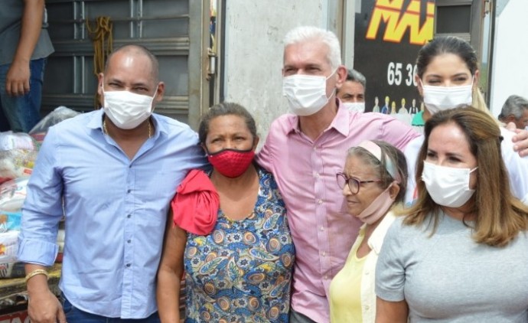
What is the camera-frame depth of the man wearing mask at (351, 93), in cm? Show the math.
Edge pixels: (353, 69), (353, 110)
Real span across the line of sight ≈ 27.8 cm
Apparent span = 110 − 69 = 41 px
Focal length ≈ 690 px
Distance from the camera = focal length × real span ÷ apparent span = 690 × 27.8 ÷ 41 = 467.9 cm
